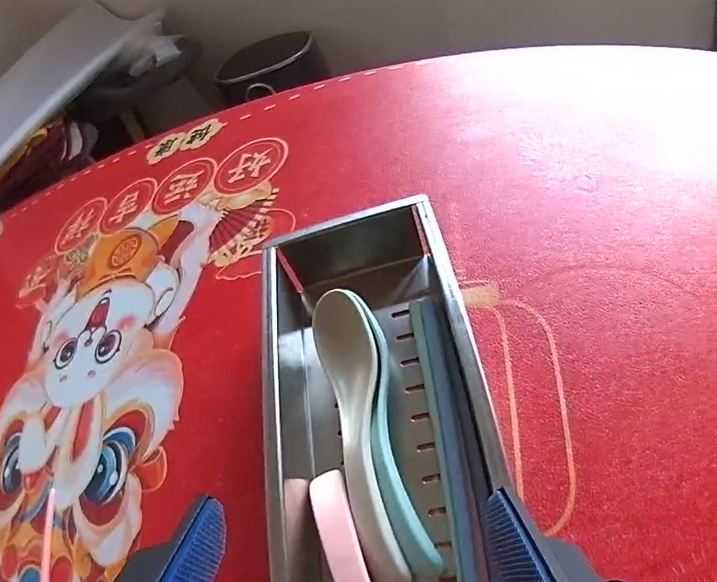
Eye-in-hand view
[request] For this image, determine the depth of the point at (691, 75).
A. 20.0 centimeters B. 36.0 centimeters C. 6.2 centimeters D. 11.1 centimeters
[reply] B
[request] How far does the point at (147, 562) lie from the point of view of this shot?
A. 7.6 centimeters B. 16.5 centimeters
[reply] A
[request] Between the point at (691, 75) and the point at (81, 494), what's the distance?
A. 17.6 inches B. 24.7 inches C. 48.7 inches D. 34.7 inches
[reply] B
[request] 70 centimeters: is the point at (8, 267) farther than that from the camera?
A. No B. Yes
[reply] A
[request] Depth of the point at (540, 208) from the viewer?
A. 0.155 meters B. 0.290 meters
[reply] B
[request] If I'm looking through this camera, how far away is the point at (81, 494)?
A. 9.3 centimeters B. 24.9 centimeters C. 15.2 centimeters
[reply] B
